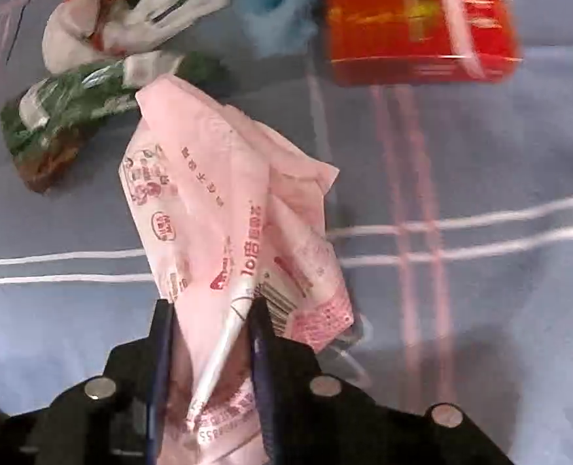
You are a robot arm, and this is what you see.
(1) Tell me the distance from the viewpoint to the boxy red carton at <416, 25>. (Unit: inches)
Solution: 6.6 inches
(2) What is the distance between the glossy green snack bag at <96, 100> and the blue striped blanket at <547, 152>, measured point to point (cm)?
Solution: 22.7 centimeters
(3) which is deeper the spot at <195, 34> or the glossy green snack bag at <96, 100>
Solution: the spot at <195, 34>
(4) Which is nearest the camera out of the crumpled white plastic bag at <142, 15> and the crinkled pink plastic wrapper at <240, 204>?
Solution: the crinkled pink plastic wrapper
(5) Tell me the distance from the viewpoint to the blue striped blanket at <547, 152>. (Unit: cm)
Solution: 16.0 centimeters
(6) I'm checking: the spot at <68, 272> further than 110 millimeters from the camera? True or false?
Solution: true
